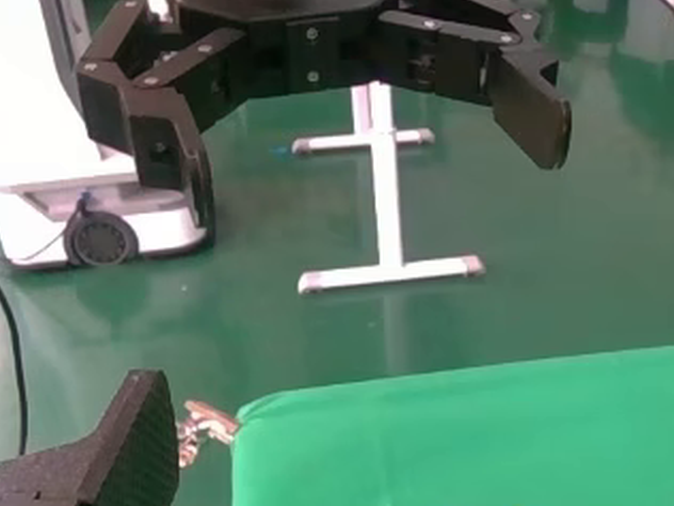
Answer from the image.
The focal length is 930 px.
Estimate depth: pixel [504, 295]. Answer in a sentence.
Along the camera's viewing axis, pixel [504, 295] is 1.416 m out.

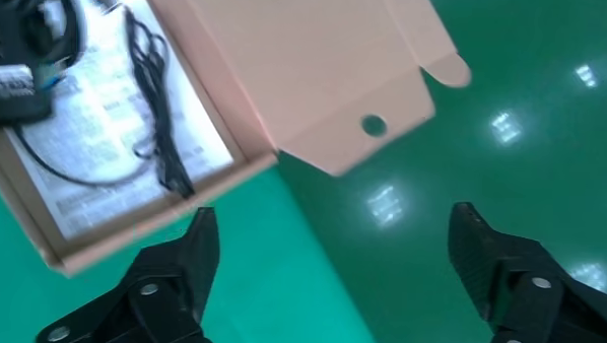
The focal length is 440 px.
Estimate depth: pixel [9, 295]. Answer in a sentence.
Along the camera's viewing axis, pixel [9, 295] is 0.307 m out.

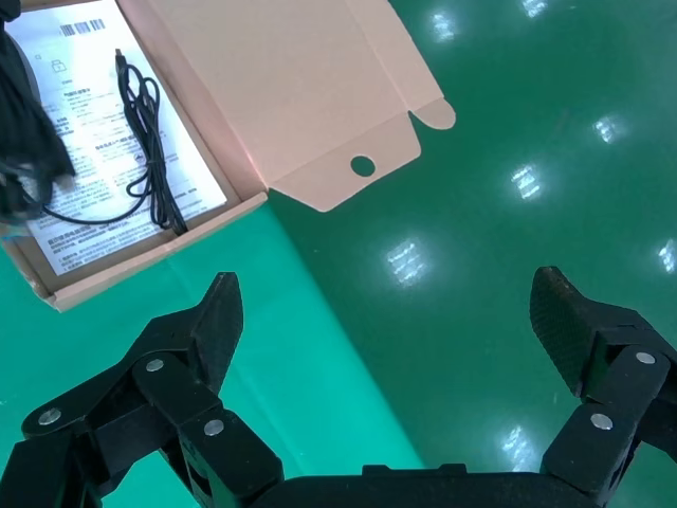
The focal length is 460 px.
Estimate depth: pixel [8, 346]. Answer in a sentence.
Along the camera's viewing axis, pixel [8, 346] is 0.339 m out.

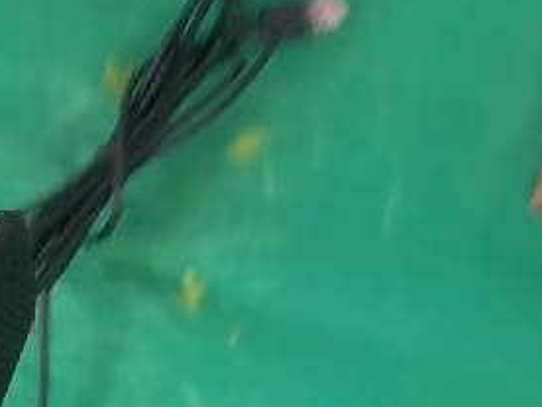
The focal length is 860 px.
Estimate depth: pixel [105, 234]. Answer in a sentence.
Along the camera's viewing axis, pixel [105, 234] is 0.306 m out.

